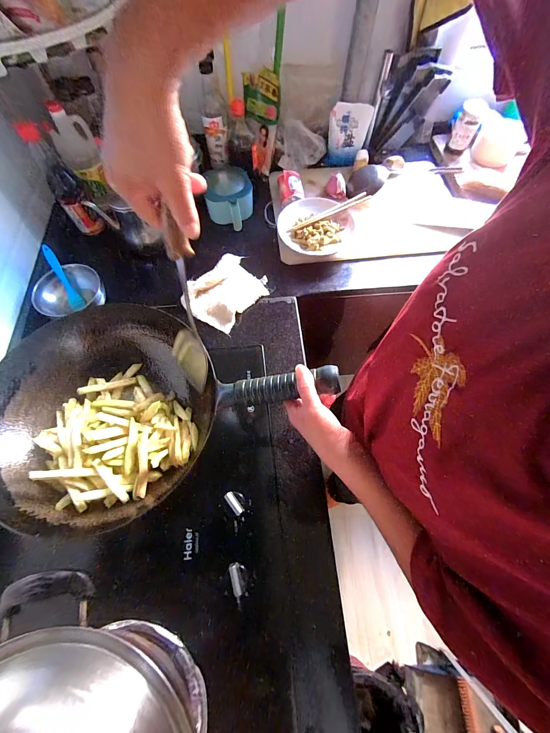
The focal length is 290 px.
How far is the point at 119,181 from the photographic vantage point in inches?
9.11

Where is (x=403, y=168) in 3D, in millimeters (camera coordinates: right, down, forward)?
(356, -550, 800)

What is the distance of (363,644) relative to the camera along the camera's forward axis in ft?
3.358

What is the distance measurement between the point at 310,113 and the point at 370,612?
1.741m

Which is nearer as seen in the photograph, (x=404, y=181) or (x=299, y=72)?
(x=299, y=72)

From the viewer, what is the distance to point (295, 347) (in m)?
0.624

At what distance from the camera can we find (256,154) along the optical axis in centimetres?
78.6

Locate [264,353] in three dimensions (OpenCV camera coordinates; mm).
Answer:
(-22, -27, 612)

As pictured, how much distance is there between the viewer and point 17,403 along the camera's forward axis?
0.437m

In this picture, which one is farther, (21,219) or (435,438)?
(21,219)

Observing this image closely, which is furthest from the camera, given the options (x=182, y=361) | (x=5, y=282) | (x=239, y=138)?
(x=239, y=138)

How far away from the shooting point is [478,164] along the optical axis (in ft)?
2.753

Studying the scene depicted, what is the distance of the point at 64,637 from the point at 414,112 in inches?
49.63

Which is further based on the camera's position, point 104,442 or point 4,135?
point 4,135

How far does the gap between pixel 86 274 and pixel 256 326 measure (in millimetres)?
397

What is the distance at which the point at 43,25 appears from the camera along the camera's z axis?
20.19 inches

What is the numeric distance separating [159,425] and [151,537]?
18.6cm

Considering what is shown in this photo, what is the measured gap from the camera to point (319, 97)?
2.551 feet

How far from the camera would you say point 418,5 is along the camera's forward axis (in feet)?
2.024

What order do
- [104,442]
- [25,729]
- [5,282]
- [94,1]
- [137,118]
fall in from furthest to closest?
1. [5,282]
2. [94,1]
3. [104,442]
4. [25,729]
5. [137,118]

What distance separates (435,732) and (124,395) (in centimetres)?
148.9

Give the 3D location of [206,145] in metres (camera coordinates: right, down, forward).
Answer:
(-0.183, -0.590, 0.768)

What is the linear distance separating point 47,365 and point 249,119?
0.778m
